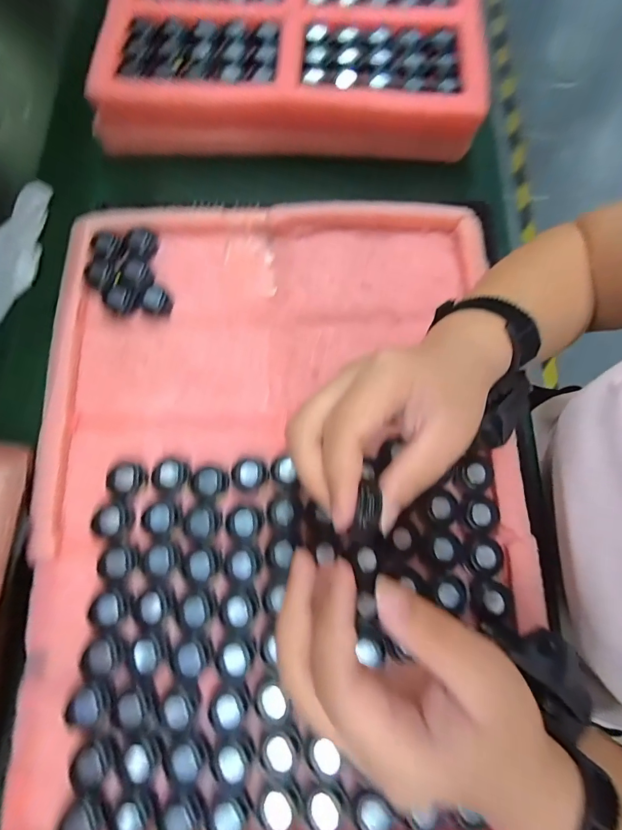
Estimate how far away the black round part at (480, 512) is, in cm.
29.9
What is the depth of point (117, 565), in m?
0.29
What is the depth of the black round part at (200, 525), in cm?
29.8
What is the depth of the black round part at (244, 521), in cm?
30.0
